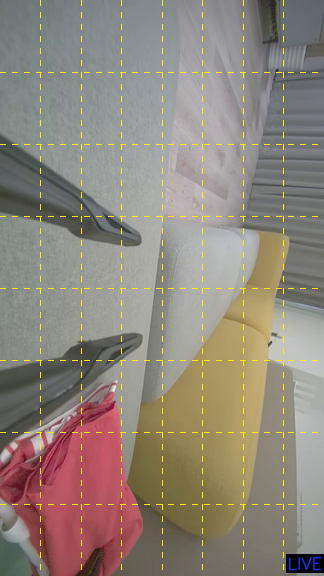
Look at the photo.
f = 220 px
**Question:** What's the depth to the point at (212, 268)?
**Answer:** 31.1 in.

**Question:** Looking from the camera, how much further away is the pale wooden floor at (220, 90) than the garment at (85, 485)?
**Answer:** 43.6 in.

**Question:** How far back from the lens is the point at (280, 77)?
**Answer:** 105.8 in.

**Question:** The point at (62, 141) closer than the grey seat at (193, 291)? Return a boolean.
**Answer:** True

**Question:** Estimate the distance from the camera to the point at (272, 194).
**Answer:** 119.8 in.

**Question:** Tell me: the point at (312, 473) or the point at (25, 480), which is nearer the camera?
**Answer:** The point at (25, 480).

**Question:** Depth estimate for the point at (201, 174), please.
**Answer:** 55.3 in.

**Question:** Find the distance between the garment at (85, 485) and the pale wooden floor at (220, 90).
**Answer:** 75.0 in.

